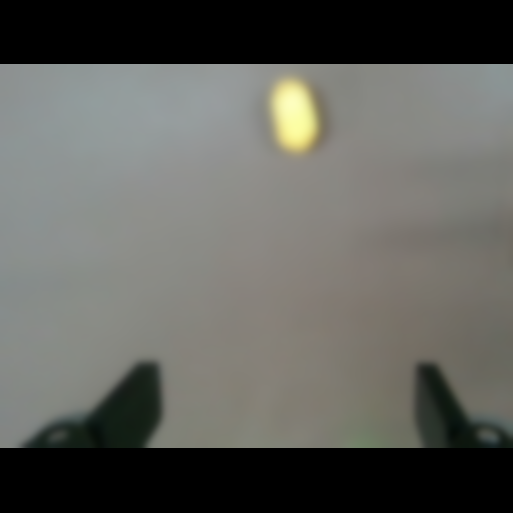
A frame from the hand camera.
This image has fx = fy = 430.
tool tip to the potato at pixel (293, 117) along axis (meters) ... 0.40
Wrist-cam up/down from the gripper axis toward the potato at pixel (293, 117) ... up
